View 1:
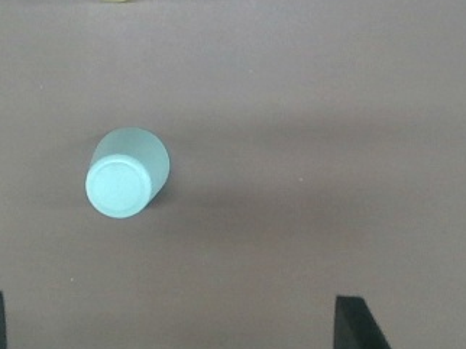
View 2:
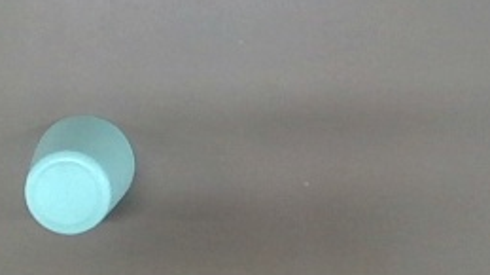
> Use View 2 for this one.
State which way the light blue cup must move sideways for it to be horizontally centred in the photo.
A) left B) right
B)
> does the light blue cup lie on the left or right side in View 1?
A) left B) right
A)
